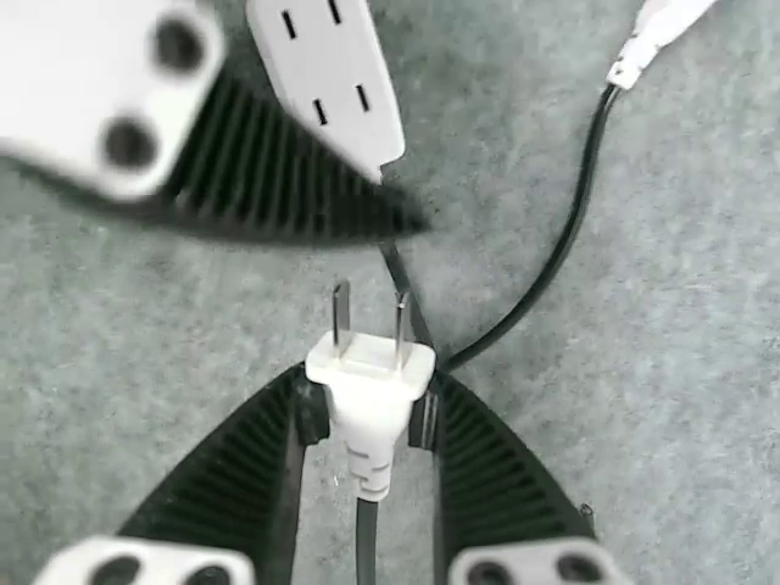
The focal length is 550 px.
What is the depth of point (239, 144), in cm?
6.8
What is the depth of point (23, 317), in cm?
16.2
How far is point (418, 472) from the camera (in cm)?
20.6
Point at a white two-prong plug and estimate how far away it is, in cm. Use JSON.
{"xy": [372, 374], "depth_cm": 11.1}
